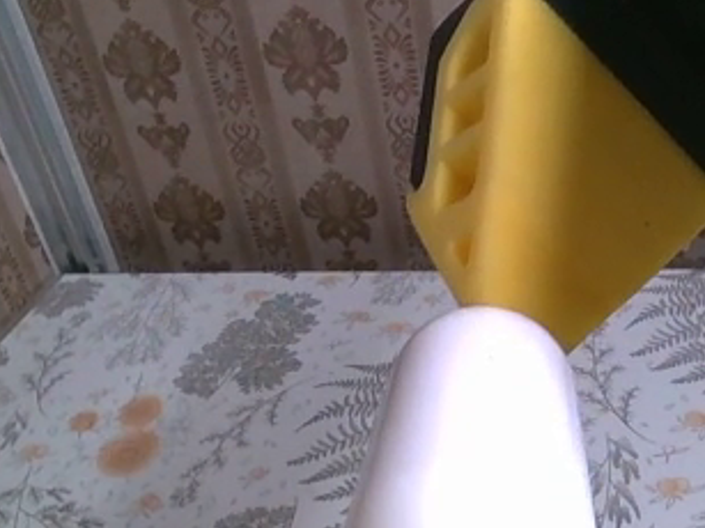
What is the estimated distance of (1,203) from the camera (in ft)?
2.604

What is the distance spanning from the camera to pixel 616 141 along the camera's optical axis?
0.144m

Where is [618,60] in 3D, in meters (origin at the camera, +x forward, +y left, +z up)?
(0.150, -0.045, 0.035)

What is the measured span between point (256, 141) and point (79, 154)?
17.1cm

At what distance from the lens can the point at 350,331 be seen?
25.73 inches

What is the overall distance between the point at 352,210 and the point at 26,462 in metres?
0.326

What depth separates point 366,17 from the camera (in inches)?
26.67

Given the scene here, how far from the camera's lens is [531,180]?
0.132 meters

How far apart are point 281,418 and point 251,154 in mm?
271

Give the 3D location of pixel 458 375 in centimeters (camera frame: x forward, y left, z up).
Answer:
(8.1, -1.0, -1.0)

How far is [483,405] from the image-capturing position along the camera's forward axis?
2.99 inches

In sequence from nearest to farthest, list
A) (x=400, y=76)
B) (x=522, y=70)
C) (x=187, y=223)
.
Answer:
(x=522, y=70), (x=400, y=76), (x=187, y=223)

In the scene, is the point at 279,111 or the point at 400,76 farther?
the point at 279,111

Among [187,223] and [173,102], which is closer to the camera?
[173,102]

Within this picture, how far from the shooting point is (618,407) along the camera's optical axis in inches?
20.89

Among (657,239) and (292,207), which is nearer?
(657,239)

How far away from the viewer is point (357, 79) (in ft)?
2.317

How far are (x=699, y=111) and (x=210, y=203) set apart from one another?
26.75 inches

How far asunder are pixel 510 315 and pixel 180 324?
0.629 metres

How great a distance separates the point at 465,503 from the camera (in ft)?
0.213

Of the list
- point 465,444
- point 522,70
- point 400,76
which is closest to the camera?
point 465,444

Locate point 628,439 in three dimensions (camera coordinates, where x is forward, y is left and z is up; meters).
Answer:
(0.506, -0.161, -0.103)
